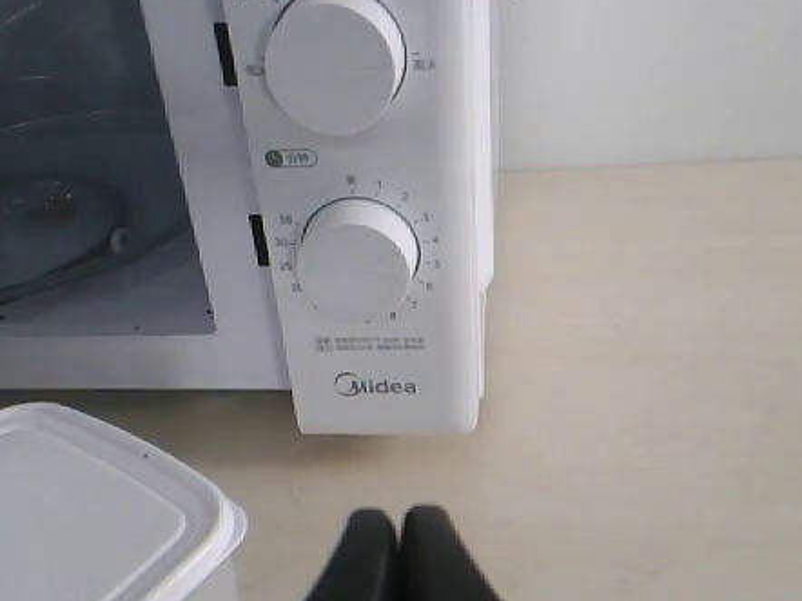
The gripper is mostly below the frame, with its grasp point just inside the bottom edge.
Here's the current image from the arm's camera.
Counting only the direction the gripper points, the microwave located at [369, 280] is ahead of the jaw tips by 219 millimetres.
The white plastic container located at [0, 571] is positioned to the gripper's left.
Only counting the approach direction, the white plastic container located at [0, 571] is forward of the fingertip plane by 141 millimetres.
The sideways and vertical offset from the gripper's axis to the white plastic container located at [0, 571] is 126 millimetres left and 99 millimetres down.
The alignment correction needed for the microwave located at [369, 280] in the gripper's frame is 10 millimetres left and 27 millimetres down.
